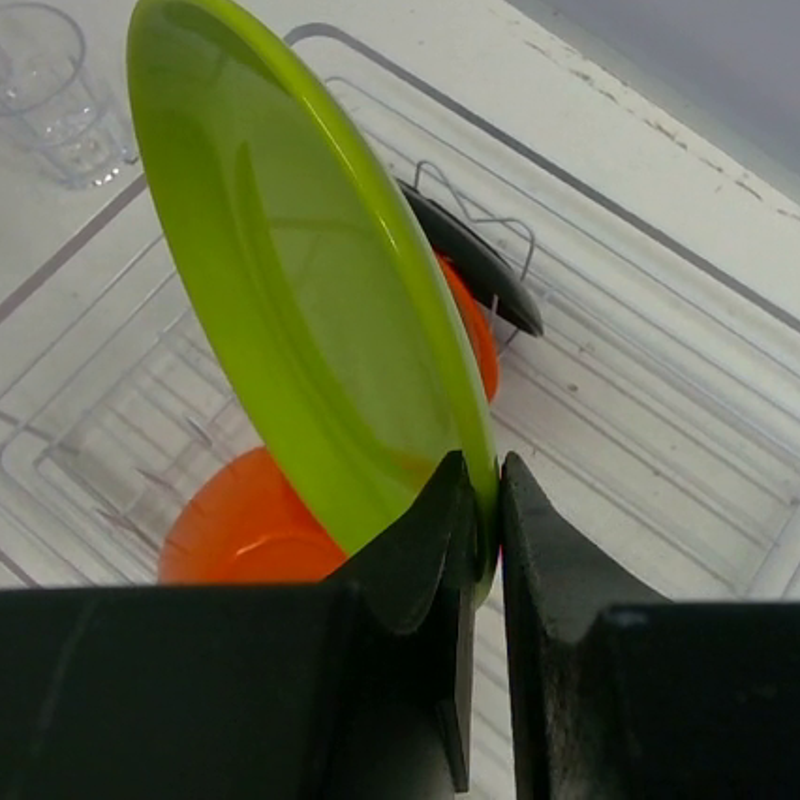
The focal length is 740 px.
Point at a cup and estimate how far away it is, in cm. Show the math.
Pixel: (32, 87)
Endpoints: (17, 144), (86, 50)
Size in the image = √((86 - 17)² + (144 - 50)²) = 117 px
Real size ≈ 8.6 cm
Depth = focal length · real size / size in the image = 740 · 8.6 / 117 = 54.4 cm
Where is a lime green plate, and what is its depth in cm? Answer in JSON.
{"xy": [320, 297], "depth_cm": 19.9}
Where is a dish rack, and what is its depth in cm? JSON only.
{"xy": [722, 444], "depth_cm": 44.9}
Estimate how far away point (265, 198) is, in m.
0.189
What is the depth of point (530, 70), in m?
0.541
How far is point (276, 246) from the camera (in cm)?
20.1
